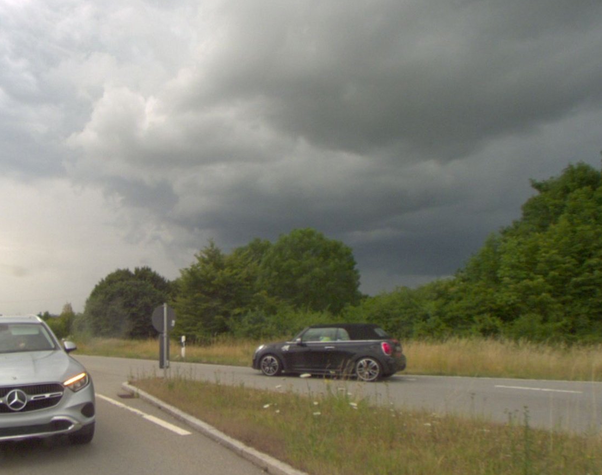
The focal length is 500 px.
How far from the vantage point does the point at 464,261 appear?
103ft

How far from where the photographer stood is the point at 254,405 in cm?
772

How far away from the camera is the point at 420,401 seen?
10201mm

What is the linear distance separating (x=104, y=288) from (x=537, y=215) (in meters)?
32.8

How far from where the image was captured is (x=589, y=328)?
2632 cm

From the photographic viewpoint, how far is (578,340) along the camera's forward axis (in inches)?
998

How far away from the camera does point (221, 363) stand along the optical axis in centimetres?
1802

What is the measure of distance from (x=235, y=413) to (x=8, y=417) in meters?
3.67

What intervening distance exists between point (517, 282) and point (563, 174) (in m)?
7.78

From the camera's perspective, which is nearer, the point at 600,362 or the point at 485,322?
the point at 600,362

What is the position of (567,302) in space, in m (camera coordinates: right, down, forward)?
(11.25, 3.25, 26.97)

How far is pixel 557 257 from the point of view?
2710 centimetres

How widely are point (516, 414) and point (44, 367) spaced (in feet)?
25.5

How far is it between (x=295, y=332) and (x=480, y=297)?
880 centimetres

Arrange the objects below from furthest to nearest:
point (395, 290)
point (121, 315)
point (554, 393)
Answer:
1. point (121, 315)
2. point (395, 290)
3. point (554, 393)

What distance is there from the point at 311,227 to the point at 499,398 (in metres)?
26.9

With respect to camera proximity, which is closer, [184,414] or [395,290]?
[184,414]

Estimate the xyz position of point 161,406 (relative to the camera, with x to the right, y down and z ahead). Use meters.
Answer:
(-2.28, 2.76, 7.68)

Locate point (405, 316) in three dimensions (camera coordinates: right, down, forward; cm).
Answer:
(478, 418, 2766)

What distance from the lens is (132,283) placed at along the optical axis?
4400 cm

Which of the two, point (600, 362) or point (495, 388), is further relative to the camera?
point (600, 362)

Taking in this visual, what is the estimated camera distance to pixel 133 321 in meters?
41.5

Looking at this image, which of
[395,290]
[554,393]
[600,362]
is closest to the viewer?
[554,393]
